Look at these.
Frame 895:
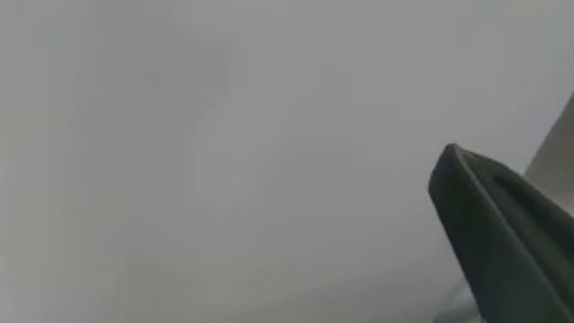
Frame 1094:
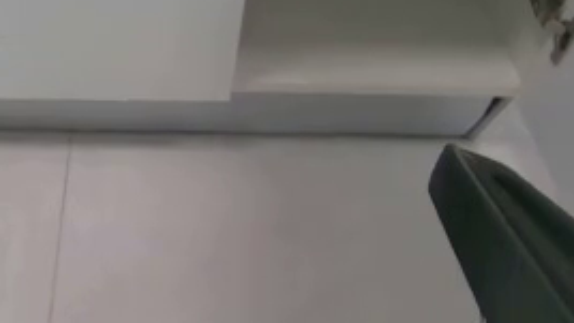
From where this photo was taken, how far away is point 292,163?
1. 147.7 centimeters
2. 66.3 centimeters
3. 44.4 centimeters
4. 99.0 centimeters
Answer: 4
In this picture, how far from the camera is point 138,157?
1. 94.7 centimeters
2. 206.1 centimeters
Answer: 1
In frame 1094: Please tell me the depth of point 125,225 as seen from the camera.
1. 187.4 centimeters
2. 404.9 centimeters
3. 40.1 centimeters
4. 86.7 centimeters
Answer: 4
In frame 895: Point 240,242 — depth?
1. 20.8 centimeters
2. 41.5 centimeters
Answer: 2
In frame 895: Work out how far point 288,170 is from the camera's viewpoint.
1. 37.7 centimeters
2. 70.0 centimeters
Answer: 1
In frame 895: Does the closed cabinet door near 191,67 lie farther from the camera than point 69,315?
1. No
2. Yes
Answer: 1
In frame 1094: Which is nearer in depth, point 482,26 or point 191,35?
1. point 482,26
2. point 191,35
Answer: 2
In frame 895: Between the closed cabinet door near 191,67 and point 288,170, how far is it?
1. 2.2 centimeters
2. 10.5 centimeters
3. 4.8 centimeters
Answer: 2
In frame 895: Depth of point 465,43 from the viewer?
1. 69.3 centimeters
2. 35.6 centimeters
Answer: 2
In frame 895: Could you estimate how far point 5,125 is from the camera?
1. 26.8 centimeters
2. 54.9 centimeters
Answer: 1
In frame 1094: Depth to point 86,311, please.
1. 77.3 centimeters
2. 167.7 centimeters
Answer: 1
